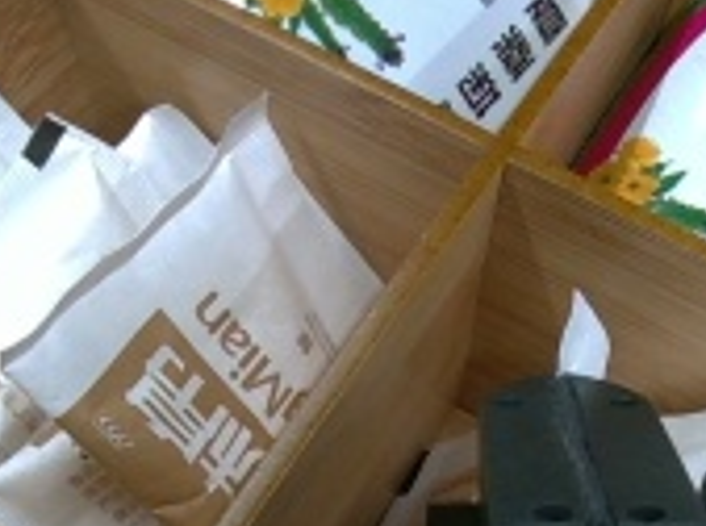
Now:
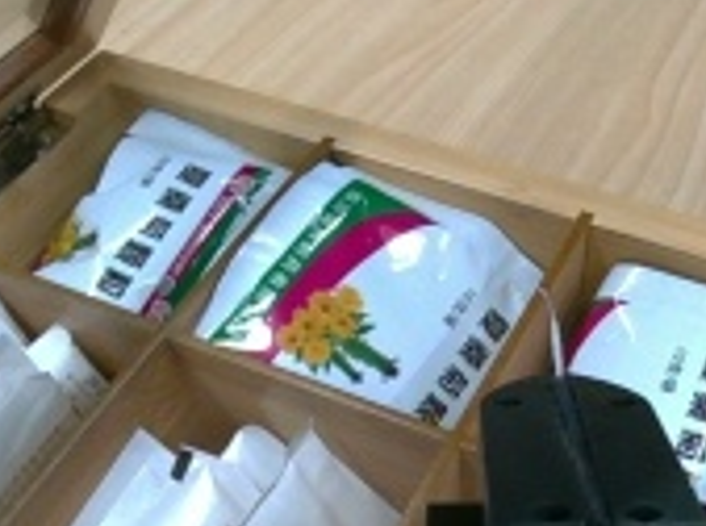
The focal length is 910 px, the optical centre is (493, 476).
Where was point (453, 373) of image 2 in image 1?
[480, 78]
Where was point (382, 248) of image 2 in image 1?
out of view
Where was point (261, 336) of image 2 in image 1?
out of view
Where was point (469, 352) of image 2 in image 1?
[508, 51]
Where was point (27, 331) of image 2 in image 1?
out of view
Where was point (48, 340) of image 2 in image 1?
out of view
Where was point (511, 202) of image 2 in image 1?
out of view
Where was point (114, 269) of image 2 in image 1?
out of view
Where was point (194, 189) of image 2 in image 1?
out of view
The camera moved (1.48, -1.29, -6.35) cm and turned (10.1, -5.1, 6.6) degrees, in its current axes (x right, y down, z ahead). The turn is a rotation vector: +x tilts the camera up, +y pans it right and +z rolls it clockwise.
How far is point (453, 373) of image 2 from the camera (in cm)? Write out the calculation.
Match in image 1: (480, 78)
Lens distortion: small
Corrected for the turn = (480, 78) rotated by (-10.1, 5.1, -6.6) degrees = (525, 256)
Shift in y = 256 − 373 = -117 px
Pixels from centre = 256 − 476 = -220 px
Depth = (focal length × move down − pixels from centre × move ahead) ÷ shift = (910 × (-1.29) − (-220) × (-6.35)) ÷ (-117) = (-1173.9 − 1397) ÷ (-117) = -2570.9 ÷ (-117) = 22.0 cm
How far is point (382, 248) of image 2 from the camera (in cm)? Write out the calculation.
Match in image 1: out of view, so can't triangulate
Depth by eye ≈ 21.4 cm
